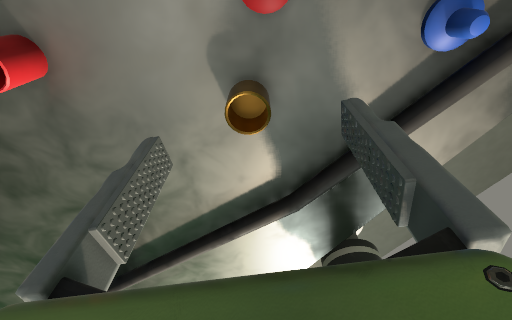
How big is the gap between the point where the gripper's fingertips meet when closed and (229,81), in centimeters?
12.4

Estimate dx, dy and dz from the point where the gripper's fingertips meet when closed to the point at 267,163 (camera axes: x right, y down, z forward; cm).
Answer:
(1.8, 1.9, 16.0)

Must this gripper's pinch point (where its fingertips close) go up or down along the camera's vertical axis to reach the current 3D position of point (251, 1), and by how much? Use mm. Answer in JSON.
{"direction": "up", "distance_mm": 116}

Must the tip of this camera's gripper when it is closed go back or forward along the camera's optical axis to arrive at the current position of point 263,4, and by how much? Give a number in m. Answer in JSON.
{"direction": "forward", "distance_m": 0.058}

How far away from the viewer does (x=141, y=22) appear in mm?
220

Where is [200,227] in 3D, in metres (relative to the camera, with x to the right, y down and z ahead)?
(-0.083, 0.101, 0.370)

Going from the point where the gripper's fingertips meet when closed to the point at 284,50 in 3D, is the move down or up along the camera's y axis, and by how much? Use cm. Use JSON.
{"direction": "up", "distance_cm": 8.9}

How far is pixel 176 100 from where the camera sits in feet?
0.853

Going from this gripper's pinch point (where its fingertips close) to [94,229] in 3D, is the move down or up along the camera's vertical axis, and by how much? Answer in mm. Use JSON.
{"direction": "down", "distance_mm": 39}

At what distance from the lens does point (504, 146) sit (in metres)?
1.200

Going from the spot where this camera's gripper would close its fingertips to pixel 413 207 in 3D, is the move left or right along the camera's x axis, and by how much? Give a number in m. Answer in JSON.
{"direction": "right", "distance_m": 0.055}

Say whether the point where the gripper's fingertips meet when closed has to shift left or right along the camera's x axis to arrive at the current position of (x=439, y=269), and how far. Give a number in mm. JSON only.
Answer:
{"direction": "right", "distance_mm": 34}

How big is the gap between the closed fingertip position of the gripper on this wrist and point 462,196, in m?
0.102

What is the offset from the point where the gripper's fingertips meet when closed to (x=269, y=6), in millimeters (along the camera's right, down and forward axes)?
(15, -113, 59)

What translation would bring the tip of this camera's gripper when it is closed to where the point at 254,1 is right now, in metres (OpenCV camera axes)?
(0.002, -0.116, 0.057)

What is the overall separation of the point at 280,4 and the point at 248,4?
2.7cm

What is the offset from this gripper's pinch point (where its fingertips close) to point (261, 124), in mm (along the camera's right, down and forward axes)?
(9, -21, 99)

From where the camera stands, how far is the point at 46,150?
29.4 centimetres
